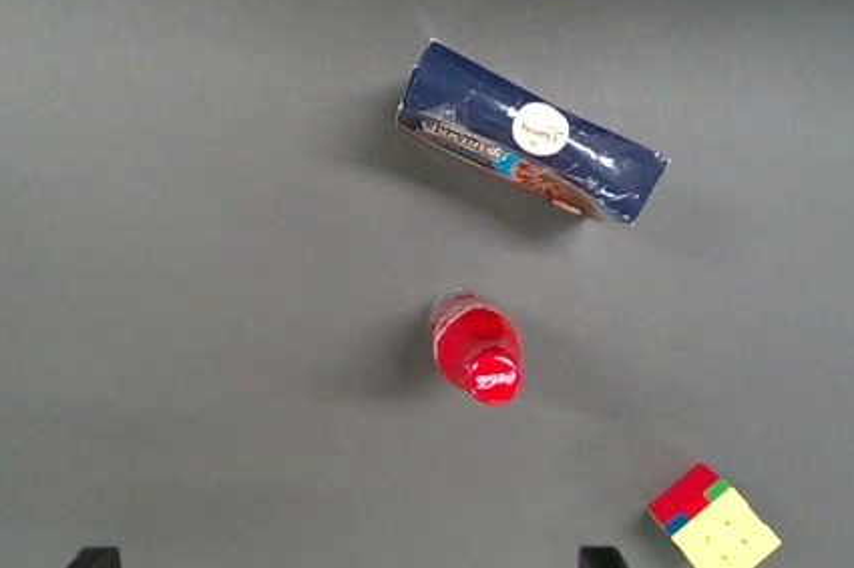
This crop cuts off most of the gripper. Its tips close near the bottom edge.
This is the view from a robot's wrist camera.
Q: Say whether the arm needs to shift left or right to align with the red cap.
A. left
B. right
A: B
Q: Guess how far the red cap is from the lens.
A. 39.2 cm
B. 20.7 cm
A: A
